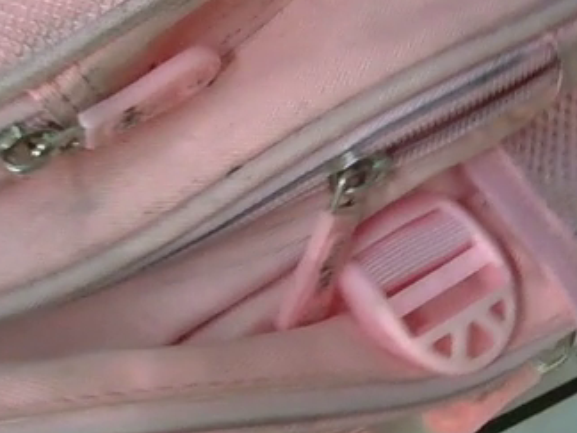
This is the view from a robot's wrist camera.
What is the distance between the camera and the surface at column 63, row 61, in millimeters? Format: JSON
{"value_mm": 118}
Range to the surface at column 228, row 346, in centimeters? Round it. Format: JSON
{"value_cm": 13}
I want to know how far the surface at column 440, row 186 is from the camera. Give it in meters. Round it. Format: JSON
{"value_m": 0.15}
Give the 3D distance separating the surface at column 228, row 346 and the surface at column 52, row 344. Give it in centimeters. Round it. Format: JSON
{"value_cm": 3}
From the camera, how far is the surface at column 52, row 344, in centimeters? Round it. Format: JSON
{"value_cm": 13}
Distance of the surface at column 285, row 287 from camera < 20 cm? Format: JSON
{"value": true}
